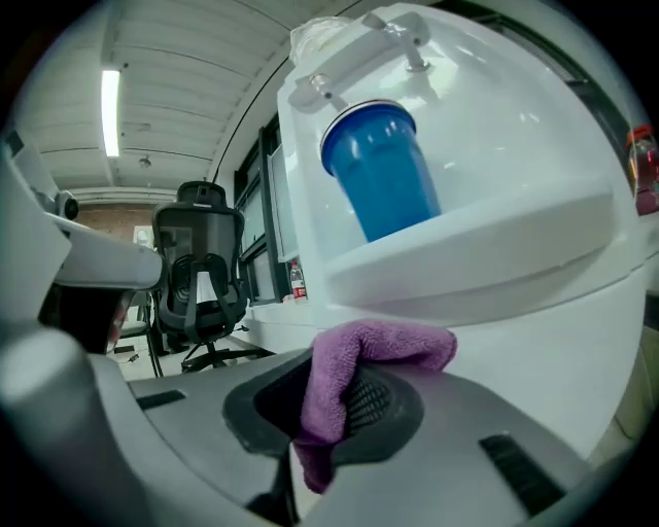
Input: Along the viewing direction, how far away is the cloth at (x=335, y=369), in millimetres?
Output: Roughly 68 mm.
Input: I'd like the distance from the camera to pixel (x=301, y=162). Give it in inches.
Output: Roughly 6.2 in.
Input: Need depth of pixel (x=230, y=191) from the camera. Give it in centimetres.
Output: Roughly 200.7 cm.
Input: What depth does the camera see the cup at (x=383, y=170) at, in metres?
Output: Roughly 0.070 m.
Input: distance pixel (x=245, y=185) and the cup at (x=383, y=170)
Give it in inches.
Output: Roughly 108.1 in.
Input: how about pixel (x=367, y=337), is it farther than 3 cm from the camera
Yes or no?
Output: Yes.
